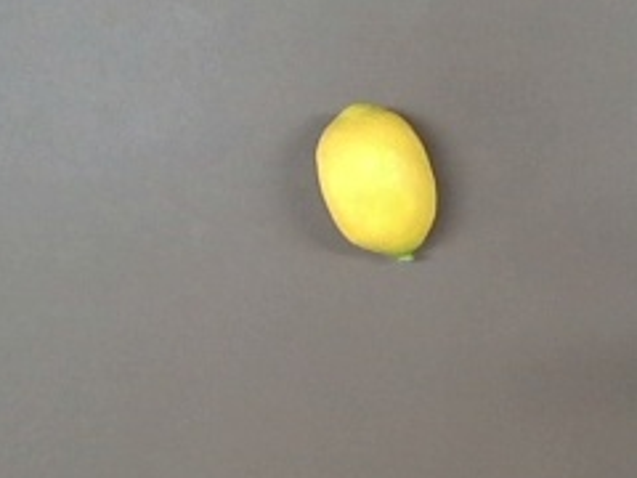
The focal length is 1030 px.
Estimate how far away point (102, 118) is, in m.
0.615
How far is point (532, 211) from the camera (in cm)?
61.5
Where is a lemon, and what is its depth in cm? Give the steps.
Position in the image: (375, 165)
Opposite edges: (352, 104), (403, 258)
Apparent size = √((403 − 352)² + (258 − 104)²) = 162 px
Actual size ≈ 9.0 cm
Distance = focal length × actual size ÷ apparent size = 1030 × 9.0 ÷ 162 = 57.2 cm
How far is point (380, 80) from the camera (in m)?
0.608
